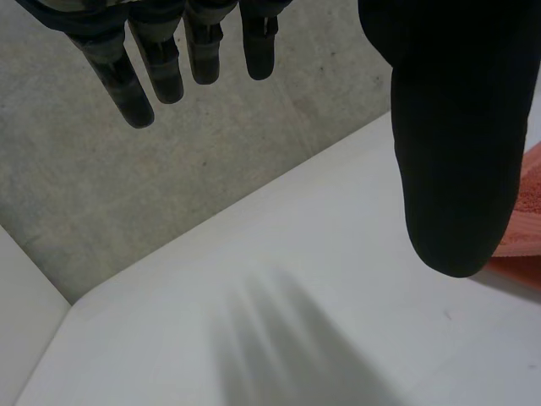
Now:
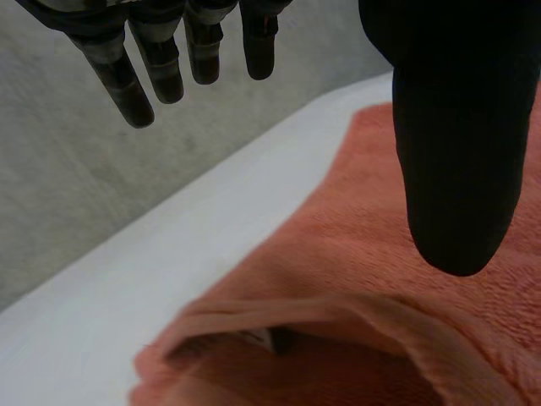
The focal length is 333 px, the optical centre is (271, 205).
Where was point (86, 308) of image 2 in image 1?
[315, 207]
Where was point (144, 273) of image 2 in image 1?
[364, 186]
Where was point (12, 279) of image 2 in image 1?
[230, 186]
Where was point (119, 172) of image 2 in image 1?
[315, 104]
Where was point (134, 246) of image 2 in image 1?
[337, 168]
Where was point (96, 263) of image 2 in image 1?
[300, 180]
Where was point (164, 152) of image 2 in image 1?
[354, 89]
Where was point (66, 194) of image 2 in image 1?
[273, 121]
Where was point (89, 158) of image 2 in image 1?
[293, 90]
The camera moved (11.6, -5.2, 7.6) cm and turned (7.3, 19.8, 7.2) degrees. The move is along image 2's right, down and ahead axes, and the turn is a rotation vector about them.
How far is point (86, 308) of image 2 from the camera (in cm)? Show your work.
Match in image 1: (315, 207)
Lens distortion: small
With the camera's turn undone = (315, 207) rotated by (-7.3, -19.8, -7.2) degrees = (201, 252)
Parallax in x = 201 - 86 = 115 px
Pixels from centre = 201 - 271 = -70 px
Depth = (focal length * move right - pixels from centre * move ahead) / parallax = (333 * 11.6 - (-70) * 7.6) / 115 = (3862.8 - (-532)) / 115 = 4394.8 / 115 = 38.2 cm
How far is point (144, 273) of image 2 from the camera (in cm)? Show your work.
Match in image 1: (364, 186)
Lens distortion: small
With the camera's turn undone = (364, 186) rotated by (-7.3, -19.8, -7.2) degrees = (246, 225)
Parallax in x = 246 - 144 = 102 px
Pixels from centre = 246 - 271 = -25 px
Depth = (focal length * move right - pixels from centre * move ahead) / parallax = (333 * 11.6 - (-25) * 7.6) / 102 = (3862.8 - (-190)) / 102 = 4052.8 / 102 = 39.7 cm
